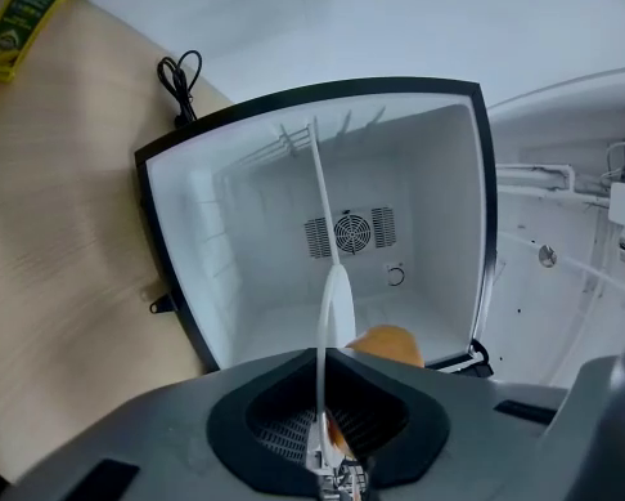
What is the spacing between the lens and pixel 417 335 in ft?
0.977

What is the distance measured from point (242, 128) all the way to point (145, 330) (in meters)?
0.278

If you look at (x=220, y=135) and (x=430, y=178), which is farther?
(x=430, y=178)

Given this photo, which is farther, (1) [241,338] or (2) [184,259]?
(1) [241,338]

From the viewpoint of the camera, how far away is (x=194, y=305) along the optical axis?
0.249m

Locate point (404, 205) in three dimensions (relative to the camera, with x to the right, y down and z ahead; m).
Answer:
(0.195, -0.096, 0.384)

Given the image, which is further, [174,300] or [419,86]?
[174,300]

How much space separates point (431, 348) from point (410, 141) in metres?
0.348

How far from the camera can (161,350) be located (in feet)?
0.702

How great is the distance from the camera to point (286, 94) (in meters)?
0.172

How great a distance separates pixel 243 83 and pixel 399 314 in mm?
762

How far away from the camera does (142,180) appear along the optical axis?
198mm

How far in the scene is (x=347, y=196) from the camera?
0.385 m

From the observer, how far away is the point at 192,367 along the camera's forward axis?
0.260 m

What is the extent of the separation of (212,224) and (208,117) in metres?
0.187

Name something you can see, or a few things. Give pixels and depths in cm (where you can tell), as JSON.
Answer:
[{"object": "food", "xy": [389, 344], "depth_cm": 11.1}, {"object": "plate", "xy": [332, 300]}, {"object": "black cable", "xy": [178, 74]}]

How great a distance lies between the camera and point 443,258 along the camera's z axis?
294 mm

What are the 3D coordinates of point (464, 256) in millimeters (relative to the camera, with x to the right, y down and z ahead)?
(217, 8, 234)
